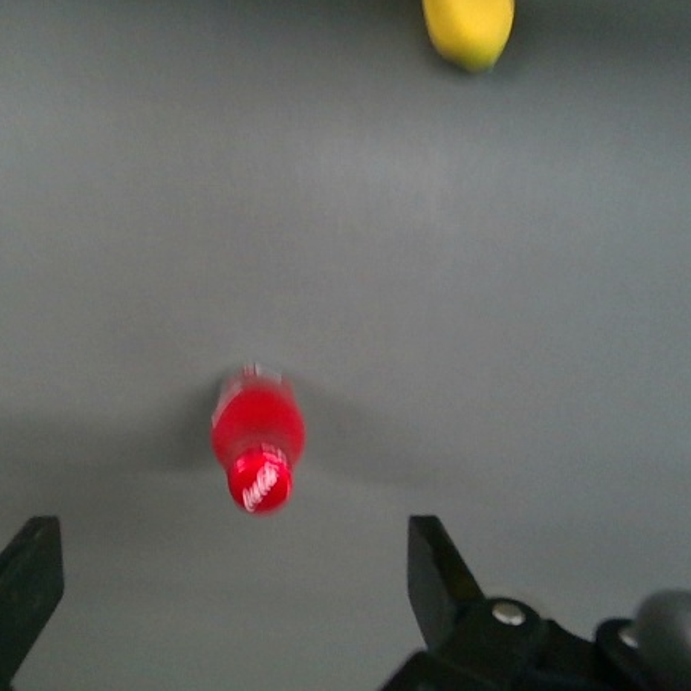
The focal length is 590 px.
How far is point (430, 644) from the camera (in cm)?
12.1
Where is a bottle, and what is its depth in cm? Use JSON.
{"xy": [256, 422], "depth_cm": 29.7}
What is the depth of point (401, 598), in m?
0.445
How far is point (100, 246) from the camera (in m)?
0.416
